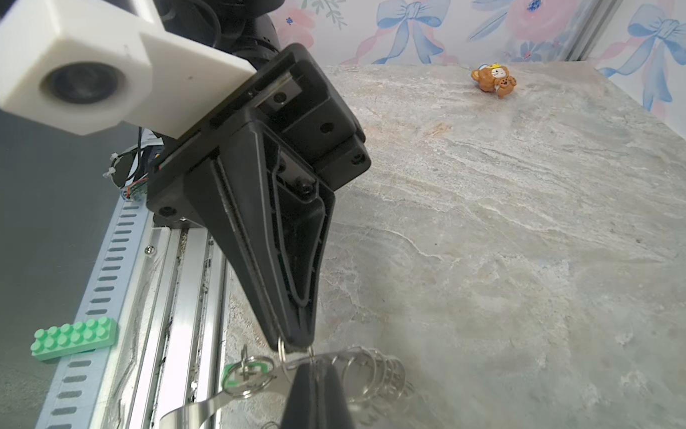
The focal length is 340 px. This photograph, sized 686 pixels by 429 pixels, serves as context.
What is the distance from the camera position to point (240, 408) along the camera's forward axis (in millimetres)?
278

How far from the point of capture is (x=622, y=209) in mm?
472

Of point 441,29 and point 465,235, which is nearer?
point 465,235

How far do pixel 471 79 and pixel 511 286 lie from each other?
1.359 feet

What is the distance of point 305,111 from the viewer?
157mm

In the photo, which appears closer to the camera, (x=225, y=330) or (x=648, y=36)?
(x=225, y=330)

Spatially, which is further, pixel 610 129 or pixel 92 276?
pixel 610 129

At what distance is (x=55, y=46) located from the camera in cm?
7.8

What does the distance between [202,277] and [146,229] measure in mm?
93

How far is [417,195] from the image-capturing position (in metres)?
0.448

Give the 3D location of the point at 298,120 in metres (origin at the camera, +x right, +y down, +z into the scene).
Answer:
(-0.022, -0.043, 0.159)

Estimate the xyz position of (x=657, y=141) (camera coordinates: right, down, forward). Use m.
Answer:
(0.509, -0.113, 0.579)

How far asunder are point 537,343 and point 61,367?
0.429m

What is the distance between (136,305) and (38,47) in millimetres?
295

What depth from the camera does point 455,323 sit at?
34.5 centimetres

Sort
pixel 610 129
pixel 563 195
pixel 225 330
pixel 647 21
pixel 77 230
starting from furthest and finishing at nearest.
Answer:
1. pixel 647 21
2. pixel 610 129
3. pixel 563 195
4. pixel 77 230
5. pixel 225 330

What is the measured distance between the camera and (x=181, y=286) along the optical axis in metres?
0.336

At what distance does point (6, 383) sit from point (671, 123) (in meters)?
0.966

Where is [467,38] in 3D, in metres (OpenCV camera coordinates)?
(0.263, -0.351, 0.714)

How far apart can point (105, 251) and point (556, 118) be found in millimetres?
691

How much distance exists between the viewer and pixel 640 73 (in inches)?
26.13

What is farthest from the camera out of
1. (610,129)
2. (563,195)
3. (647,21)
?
(647,21)

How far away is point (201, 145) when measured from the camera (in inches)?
5.89
